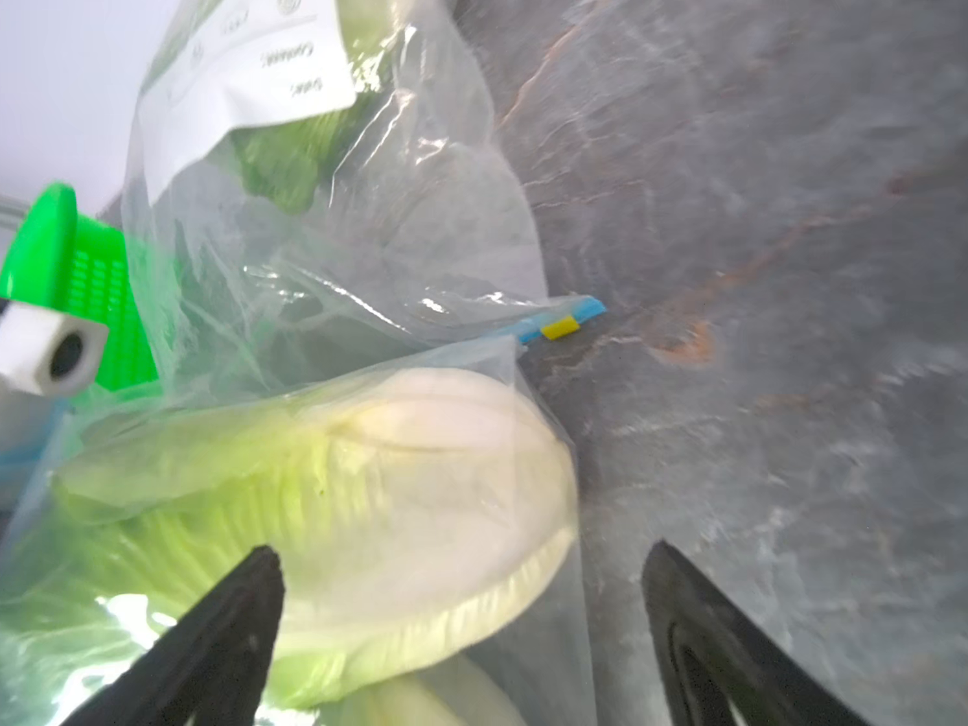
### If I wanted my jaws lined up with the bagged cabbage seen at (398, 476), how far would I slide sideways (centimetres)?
left: 1.9

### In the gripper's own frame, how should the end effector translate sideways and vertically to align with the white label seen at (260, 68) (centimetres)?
left: 8.0 and up: 9.6

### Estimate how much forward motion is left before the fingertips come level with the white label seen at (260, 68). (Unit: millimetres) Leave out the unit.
130

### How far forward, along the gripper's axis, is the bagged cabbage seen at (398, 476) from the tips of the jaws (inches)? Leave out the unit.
1.4

